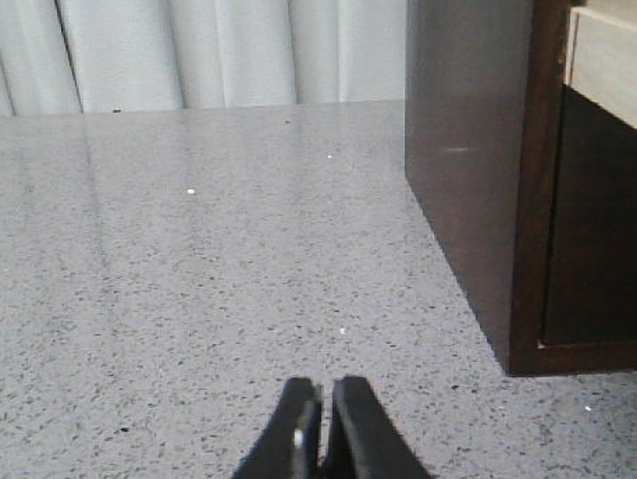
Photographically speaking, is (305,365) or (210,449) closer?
(210,449)

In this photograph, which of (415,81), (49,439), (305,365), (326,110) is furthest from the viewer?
(326,110)

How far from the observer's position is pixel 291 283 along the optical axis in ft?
1.191

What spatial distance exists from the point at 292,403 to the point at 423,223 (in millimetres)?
337

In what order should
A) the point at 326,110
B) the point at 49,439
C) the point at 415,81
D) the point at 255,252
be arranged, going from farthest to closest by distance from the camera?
the point at 326,110
the point at 415,81
the point at 255,252
the point at 49,439

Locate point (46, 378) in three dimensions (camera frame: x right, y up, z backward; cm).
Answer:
(-11.5, -5.8, -29.4)

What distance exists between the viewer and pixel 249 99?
2.434 feet

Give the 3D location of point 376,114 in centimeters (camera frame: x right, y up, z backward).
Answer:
(5.8, 12.6, -69.0)

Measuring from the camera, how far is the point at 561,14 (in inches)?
8.65

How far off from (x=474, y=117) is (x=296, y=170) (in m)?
0.256

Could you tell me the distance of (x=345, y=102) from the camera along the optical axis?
0.750 metres

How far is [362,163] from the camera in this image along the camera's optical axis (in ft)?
1.799

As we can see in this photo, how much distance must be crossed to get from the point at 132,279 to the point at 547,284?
22.1 cm

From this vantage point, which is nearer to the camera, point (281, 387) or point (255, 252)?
point (281, 387)

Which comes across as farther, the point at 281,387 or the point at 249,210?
the point at 249,210

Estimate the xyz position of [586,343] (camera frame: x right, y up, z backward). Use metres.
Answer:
(0.105, -0.041, -0.270)

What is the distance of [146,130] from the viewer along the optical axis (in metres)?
0.668

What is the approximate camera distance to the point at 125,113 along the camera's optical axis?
2.412 ft

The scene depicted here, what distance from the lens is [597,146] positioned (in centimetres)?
23.7

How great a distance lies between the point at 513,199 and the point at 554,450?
0.291 feet

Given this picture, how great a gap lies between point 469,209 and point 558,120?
0.298 feet

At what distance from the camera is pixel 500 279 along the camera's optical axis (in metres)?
0.274

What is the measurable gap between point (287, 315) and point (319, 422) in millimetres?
235
